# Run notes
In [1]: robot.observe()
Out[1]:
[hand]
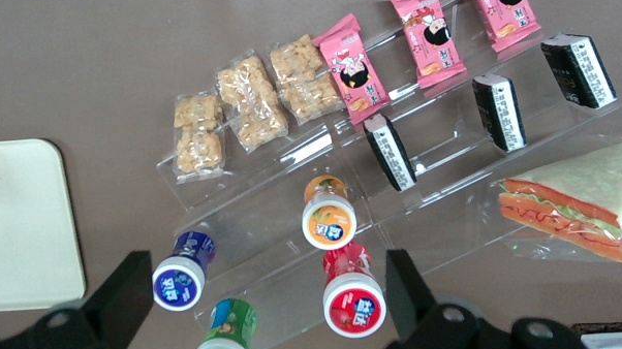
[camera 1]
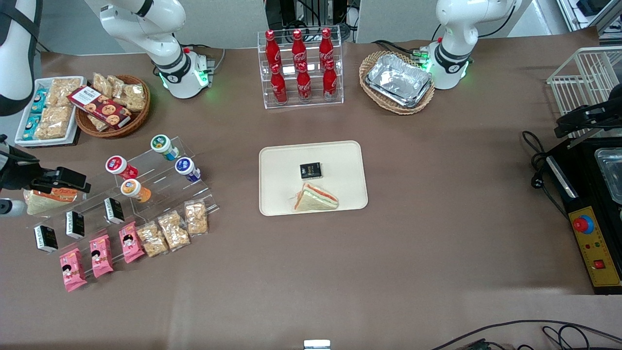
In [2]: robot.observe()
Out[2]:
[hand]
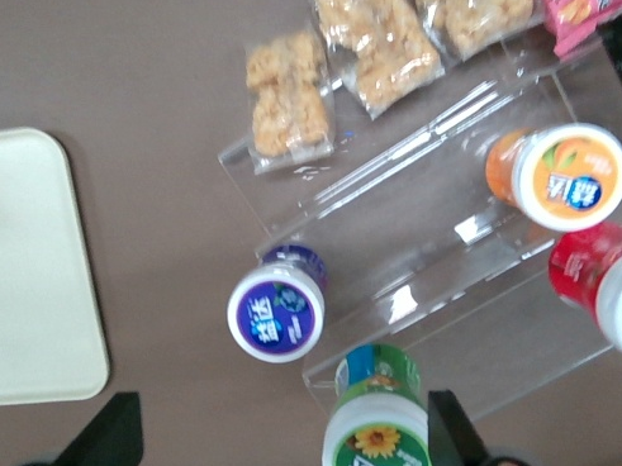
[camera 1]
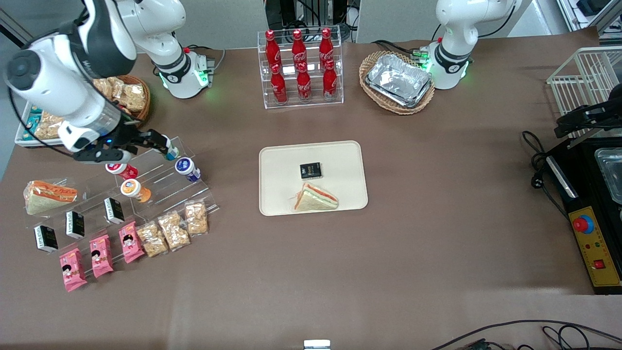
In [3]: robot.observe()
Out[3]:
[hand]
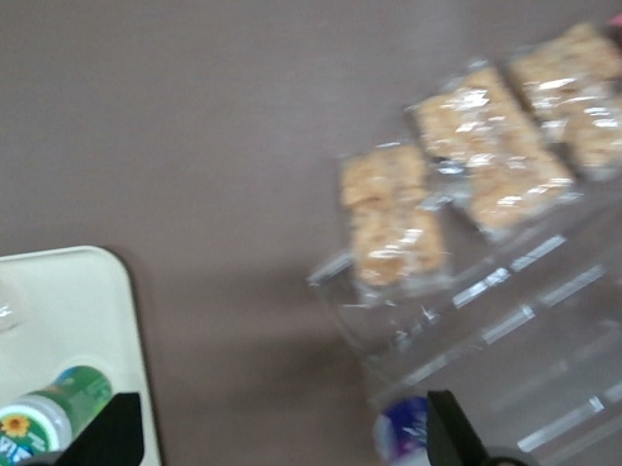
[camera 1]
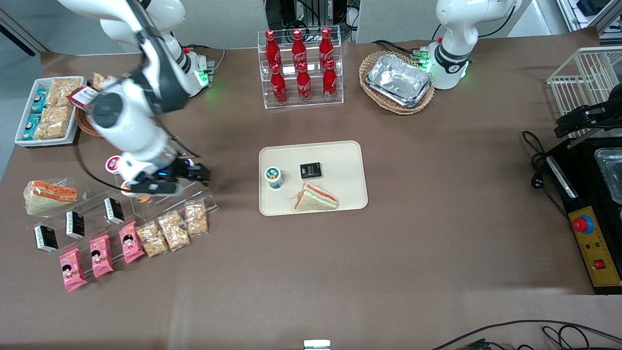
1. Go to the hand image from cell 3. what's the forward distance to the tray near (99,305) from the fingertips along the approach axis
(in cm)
24.6 cm forward.
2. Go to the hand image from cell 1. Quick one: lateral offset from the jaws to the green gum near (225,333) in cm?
About 6.1 cm left, I think.
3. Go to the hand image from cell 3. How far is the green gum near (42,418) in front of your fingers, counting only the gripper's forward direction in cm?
Something like 16.3 cm.
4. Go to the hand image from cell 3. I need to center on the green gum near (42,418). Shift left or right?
Left.
